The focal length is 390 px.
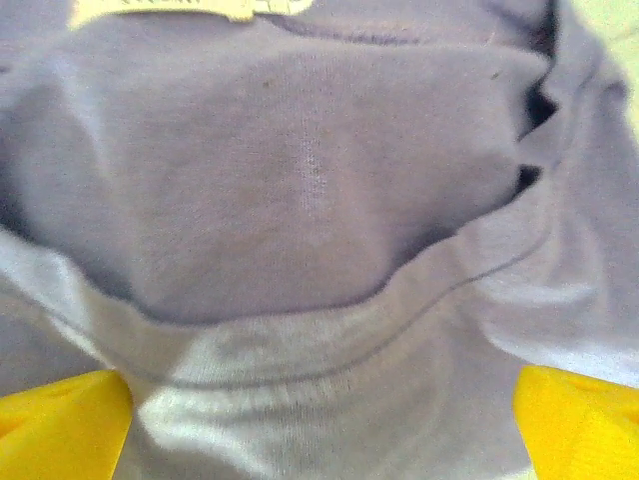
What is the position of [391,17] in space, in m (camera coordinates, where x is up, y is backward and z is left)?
(0.085, -0.148, -0.029)

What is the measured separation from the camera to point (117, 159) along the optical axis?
0.402 feet

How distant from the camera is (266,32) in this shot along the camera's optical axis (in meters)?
0.136

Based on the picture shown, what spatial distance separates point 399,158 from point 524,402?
0.089 metres

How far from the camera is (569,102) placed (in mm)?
166

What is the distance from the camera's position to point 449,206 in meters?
0.152

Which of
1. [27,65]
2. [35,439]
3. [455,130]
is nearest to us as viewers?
[35,439]

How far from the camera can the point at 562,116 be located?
0.165m

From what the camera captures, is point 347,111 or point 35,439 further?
point 347,111

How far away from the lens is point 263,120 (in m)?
0.131

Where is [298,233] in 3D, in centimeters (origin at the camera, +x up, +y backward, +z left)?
(0.3, -12.9, 0.6)

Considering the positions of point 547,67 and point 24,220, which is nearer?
point 24,220

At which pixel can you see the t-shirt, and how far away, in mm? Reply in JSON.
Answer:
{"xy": [319, 200], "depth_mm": 132}

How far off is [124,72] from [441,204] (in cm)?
12.0

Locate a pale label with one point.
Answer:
(190, 9)

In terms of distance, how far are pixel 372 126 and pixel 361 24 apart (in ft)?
0.129

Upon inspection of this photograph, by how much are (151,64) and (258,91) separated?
0.115 ft

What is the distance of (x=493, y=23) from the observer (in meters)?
0.158

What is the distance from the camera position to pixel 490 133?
0.502 ft
